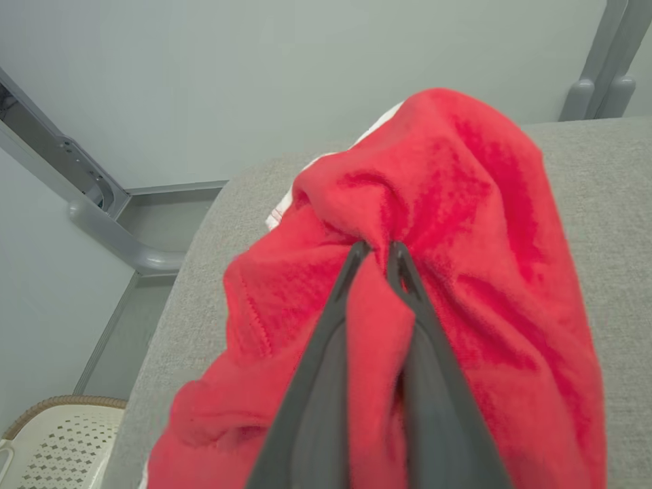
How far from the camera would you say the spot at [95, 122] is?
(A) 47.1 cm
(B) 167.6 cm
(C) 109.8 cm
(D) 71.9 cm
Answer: D
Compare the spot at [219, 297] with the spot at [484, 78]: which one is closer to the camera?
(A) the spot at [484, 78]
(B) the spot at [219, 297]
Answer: B
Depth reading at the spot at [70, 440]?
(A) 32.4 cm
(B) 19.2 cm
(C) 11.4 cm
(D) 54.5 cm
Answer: D
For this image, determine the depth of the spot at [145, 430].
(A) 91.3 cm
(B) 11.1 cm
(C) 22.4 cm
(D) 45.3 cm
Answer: C
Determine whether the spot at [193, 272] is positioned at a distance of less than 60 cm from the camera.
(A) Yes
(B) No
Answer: A
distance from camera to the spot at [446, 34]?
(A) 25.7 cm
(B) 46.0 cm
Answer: B
